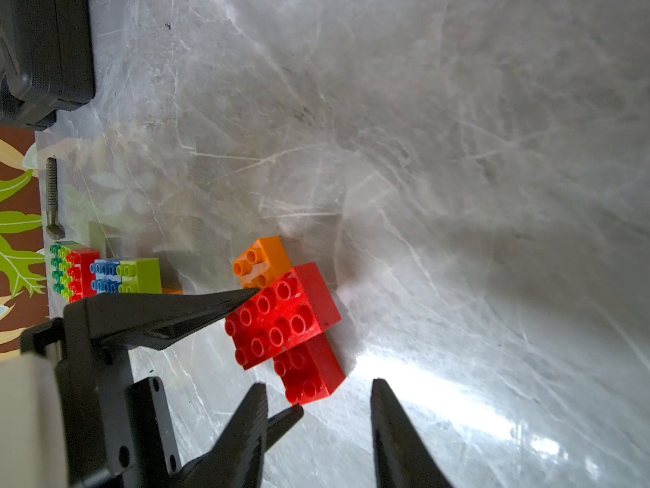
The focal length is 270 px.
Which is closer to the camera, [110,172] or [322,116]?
[322,116]

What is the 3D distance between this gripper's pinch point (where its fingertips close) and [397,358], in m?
0.072

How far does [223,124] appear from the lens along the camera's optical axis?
20.5 centimetres

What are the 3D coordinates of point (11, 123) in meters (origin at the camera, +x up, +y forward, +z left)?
(0.164, 0.373, 0.459)

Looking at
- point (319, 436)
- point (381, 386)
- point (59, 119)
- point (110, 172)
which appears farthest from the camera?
point (59, 119)

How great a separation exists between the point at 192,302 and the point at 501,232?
0.489 feet

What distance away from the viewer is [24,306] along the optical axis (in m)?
0.532

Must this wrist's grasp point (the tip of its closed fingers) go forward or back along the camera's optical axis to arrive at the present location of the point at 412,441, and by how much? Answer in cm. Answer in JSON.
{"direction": "back", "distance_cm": 2.5}

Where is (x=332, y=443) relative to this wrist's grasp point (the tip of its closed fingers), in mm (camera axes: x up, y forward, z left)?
(-71, 85, -10)

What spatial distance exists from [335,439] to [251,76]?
23.4cm

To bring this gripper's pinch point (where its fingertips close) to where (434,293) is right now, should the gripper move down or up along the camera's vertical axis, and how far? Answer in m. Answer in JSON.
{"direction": "up", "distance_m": 0.028}

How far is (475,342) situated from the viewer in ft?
0.431

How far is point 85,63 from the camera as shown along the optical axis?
304mm

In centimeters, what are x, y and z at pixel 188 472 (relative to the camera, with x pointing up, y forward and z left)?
(-11.4, 14.3, 7.4)

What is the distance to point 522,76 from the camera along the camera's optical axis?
0.114 meters

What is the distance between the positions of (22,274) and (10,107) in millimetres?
341

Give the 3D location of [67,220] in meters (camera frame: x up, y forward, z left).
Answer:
(0.035, 0.414, 0.413)

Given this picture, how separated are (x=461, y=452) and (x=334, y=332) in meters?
0.082

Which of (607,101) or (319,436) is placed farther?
(319,436)

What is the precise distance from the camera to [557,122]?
0.110 m

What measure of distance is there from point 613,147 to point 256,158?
177 mm

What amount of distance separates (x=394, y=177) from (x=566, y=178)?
0.066 m

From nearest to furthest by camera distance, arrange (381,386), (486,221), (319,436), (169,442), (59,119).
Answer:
(381,386)
(486,221)
(169,442)
(319,436)
(59,119)

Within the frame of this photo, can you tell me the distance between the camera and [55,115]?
0.396 m

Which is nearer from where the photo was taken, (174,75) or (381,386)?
(381,386)

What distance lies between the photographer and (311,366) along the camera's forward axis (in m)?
0.157

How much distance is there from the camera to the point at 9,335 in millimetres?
519
